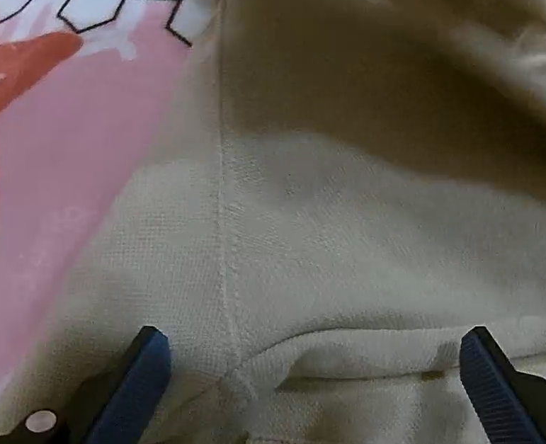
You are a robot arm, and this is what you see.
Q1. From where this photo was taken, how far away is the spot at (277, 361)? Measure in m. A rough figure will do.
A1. Close to 0.12 m.

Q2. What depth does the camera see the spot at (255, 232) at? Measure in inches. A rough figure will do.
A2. I'd say 5 in.

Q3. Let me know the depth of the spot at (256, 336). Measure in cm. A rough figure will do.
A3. About 12 cm.

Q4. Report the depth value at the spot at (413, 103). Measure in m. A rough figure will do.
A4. Somewhere near 0.16 m.

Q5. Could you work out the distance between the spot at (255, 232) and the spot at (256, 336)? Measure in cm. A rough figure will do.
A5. About 3 cm, straight-line.

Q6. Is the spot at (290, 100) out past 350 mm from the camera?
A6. no

